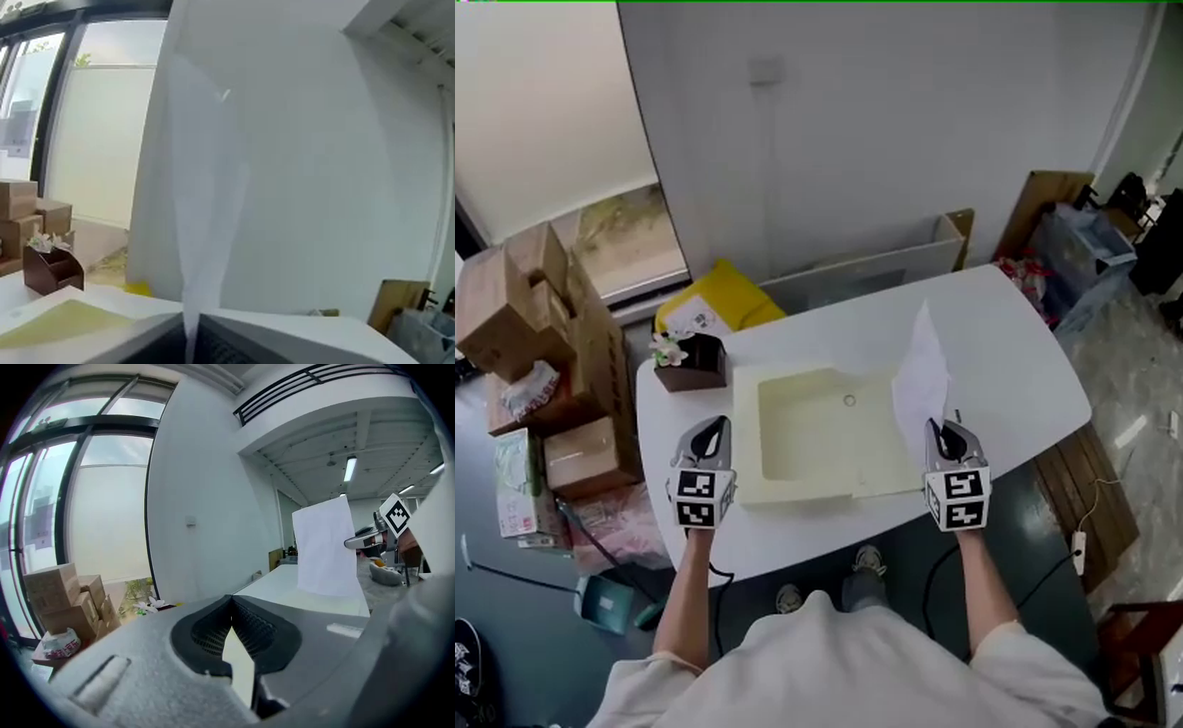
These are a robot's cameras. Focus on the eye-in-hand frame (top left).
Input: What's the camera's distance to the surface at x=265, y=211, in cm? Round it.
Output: The range from the camera to the surface at x=265, y=211 is 111 cm.
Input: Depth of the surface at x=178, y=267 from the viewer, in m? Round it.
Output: The surface at x=178, y=267 has a depth from the camera of 1.04 m.
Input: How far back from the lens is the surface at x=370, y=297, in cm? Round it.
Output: The surface at x=370, y=297 lies at roughly 116 cm from the camera.
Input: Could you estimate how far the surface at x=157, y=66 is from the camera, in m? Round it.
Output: Seen from the camera, the surface at x=157, y=66 lies at a depth of 1.09 m.
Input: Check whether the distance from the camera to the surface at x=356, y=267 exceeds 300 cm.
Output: No
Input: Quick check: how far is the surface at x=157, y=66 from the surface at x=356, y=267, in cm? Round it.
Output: Measured in 3D, the distance from the surface at x=157, y=66 to the surface at x=356, y=267 is 171 cm.
